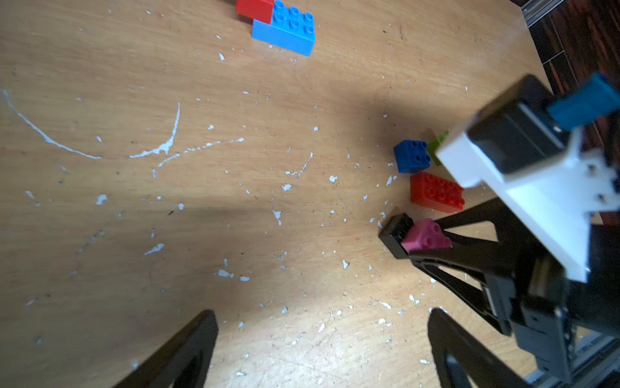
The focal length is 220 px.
Work out how long the lego near (436, 193) is. A rough figure will do.
Roughly 7cm.
I'd like to know the width of the lego near (436, 193). A rough figure will do.
roughly 4cm
What's the straight distance from the lego near (436, 193) over to the blue brick near (410, 151)? A rough figure will do.
I get 5cm.
